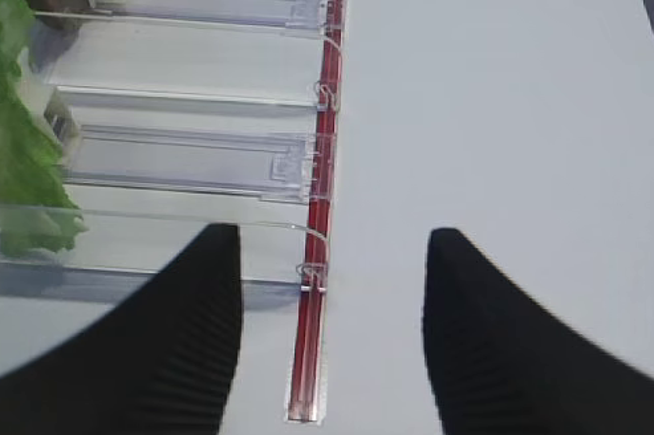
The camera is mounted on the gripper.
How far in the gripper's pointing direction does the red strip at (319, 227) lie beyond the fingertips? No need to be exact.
7 inches
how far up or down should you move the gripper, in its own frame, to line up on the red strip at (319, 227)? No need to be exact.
4 inches down
